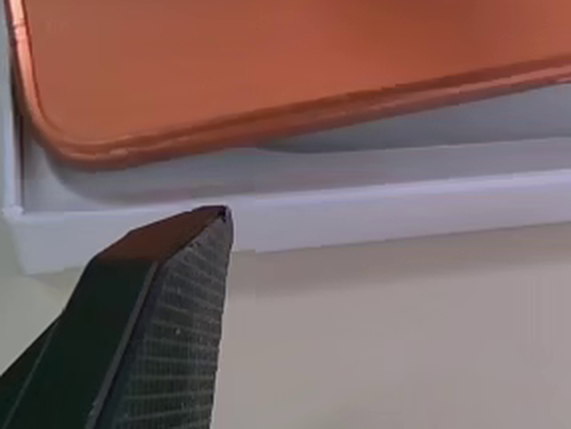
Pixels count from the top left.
Check which of the point at x=506, y=250 and the point at x=132, y=364 is farther from the camera. Format: JSON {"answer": "point at x=506, y=250"}
Check which of the point at x=96, y=68 and the white box at x=424, y=180 is farther from the camera. Format: JSON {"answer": "white box at x=424, y=180"}
Check which of the point at x=0, y=128 and the point at x=122, y=406 is farther from the camera. Format: JSON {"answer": "point at x=0, y=128"}
Check which of the point at x=140, y=152 and the point at x=510, y=226 is farther from the camera. Format: JSON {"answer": "point at x=510, y=226"}
If you stretched a string from the point at x=140, y=152 straight to the white box at x=424, y=180, how long would it be in cm? Format: JSON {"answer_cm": 6.6}
